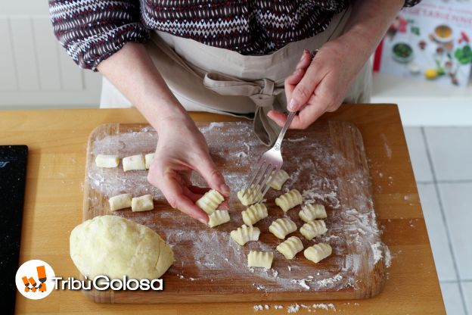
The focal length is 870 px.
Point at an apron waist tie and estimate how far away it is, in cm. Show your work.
Location: (256, 95)
Opposite edges: (210, 71), (281, 127)
Apparent span = √((281 - 210)² + (127 - 71)²) = 90 px
Real span ≈ 12.5 cm
Depth = focal length · real span / apparent span = 870 · 12.5 / 90 = 120.8 cm
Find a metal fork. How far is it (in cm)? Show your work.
Location: (268, 163)
Opposite edges: (256, 201), (294, 111)
Apparent span = √((294 - 256)² + (201 - 111)²) = 98 px
Real span ≈ 13.0 cm
Depth = focal length · real span / apparent span = 870 · 13.0 / 98 = 115.4 cm
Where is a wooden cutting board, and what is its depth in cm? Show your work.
Location: (226, 260)
Opposite edges: (85, 201), (378, 230)
Apparent span = √((378 - 85)² + (230 - 201)²) = 294 px
Real span ≈ 38.4 cm
Depth = focal length · real span / apparent span = 870 · 38.4 / 294 = 113.6 cm
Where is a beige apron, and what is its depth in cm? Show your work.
Location: (234, 78)
Opposite edges: (103, 82), (371, 73)
Apparent span = √((371 - 103)² + (82 - 73)²) = 268 px
Real span ≈ 37.5 cm
Depth = focal length · real span / apparent span = 870 · 37.5 / 268 = 121.7 cm
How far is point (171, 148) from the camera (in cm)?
110.3
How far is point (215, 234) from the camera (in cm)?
112.6
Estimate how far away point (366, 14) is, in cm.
119.4
